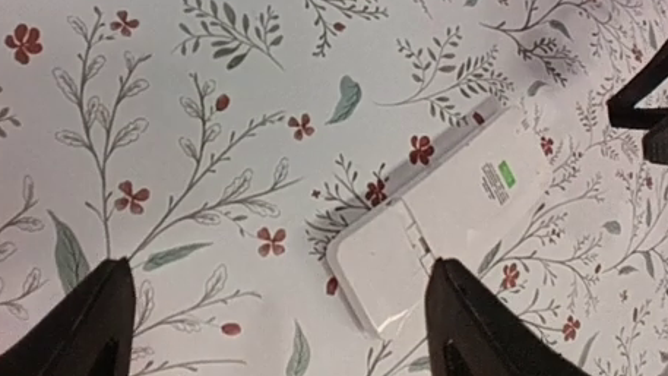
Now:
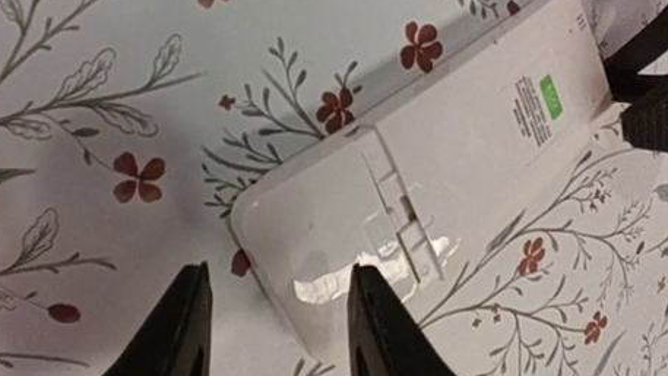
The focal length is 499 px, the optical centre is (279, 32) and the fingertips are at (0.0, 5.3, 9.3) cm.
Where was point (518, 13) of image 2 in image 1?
[482, 123]
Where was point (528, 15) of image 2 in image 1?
[489, 123]
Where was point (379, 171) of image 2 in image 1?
[406, 223]
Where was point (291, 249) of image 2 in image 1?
[362, 271]
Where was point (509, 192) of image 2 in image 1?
[486, 233]
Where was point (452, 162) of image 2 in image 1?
[447, 216]
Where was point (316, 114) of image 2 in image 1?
[365, 196]
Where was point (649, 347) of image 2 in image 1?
[624, 346]
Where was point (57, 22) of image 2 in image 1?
[217, 156]
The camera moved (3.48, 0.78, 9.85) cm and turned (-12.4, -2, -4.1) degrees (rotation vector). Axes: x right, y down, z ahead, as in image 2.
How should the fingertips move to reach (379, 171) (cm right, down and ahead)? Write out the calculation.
Match in image 1: (406, 223)
Lens distortion: too large to triangulate
Estimated depth ≈ 12.5 cm
Right of the camera ≈ 2.6 cm
Down from the camera ≈ 3.6 cm
From the fingertips = (right, down, depth) - fingertips = (2.6, 3.6, 12.5) - (0.0, 5.3, 9.3) = (2.6, -1.7, 3.2) cm
Between the fingers? no
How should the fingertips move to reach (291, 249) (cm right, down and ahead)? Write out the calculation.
Match in image 1: (362, 271)
Lens distortion: too large to triangulate
Estimated depth ≈ 11.5 cm
Right of the camera ≈ 0.3 cm
Down from the camera ≈ 5.3 cm
From the fingertips = (right, down, depth) - fingertips = (0.3, 5.3, 11.5) - (0.0, 5.3, 9.3) = (0.3, 0.0, 2.2) cm
Between the fingers? no
